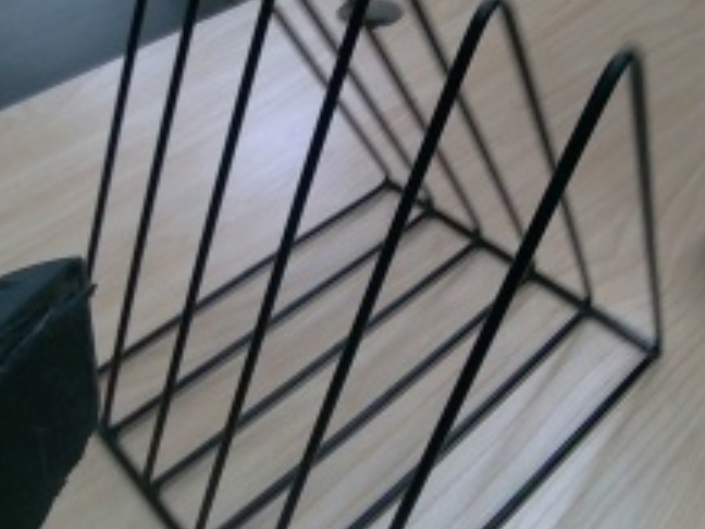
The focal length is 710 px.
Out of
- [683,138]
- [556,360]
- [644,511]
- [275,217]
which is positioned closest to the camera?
[644,511]

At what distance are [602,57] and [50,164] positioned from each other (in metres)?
0.353

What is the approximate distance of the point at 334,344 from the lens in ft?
1.002

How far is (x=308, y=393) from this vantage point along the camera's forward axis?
289 mm

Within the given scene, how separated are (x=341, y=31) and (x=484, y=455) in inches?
13.32

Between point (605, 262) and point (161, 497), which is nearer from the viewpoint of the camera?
point (161, 497)

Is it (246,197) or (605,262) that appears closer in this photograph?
(605,262)

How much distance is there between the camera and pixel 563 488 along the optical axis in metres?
0.259

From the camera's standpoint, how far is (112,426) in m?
0.278

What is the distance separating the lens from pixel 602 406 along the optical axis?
279 mm

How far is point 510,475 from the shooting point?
0.862 ft

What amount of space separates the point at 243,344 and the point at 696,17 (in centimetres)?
40.3

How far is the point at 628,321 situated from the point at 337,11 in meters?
0.328

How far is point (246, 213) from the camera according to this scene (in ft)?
1.202

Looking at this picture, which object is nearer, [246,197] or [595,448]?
[595,448]

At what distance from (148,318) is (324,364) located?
8.5 cm

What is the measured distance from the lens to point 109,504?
0.258 m

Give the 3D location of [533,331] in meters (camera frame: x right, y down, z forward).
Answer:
(0.078, 0.029, 0.308)

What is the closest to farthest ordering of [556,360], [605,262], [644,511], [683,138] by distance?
[644,511] → [556,360] → [605,262] → [683,138]

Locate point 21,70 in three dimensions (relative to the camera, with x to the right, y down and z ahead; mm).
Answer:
(-766, -449, 1591)

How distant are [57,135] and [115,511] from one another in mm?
255

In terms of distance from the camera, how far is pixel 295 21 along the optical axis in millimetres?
516

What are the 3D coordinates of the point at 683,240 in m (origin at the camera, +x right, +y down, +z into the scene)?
(0.159, -0.012, 0.344)
